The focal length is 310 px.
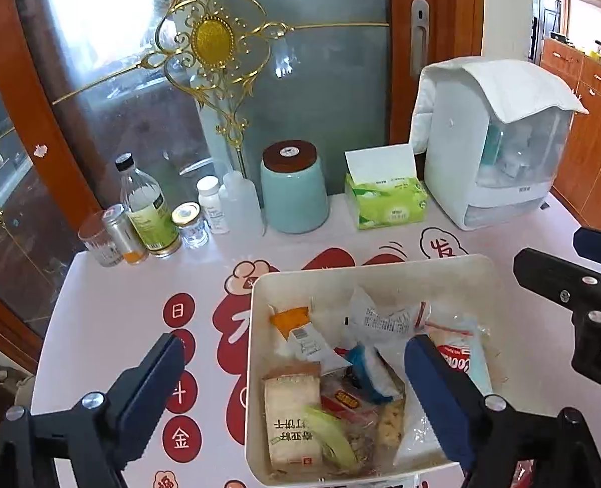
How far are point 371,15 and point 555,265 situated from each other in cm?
49.0

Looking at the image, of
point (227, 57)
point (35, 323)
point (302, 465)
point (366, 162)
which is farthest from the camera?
point (35, 323)

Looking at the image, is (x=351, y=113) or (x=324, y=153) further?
(x=324, y=153)

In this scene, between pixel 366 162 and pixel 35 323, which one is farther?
pixel 35 323

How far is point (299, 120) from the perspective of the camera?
520 mm

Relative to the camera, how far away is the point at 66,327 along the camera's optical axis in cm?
42.5

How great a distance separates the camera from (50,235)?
0.577 metres

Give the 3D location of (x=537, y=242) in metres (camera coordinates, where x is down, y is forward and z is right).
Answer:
(-0.008, 0.470, 0.461)

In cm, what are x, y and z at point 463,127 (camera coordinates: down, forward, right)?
(-17.6, 39.1, 24.4)

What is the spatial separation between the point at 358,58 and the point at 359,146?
7.12 inches

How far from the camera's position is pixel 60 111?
1.234ft

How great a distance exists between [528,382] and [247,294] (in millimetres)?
434

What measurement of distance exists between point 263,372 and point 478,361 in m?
0.242

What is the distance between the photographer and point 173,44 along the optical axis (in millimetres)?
367

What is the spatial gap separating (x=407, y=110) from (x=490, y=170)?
19.2cm

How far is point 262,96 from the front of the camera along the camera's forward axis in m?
0.474

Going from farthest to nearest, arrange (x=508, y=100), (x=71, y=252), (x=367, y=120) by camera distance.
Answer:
(x=71, y=252), (x=367, y=120), (x=508, y=100)

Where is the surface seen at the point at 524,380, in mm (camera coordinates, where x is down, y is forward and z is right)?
(181, 307, 307)

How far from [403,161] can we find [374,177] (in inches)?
2.45

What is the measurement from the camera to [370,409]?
304 mm

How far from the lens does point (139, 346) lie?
1.309ft

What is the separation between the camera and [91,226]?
1.582 feet

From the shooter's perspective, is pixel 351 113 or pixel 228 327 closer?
pixel 228 327
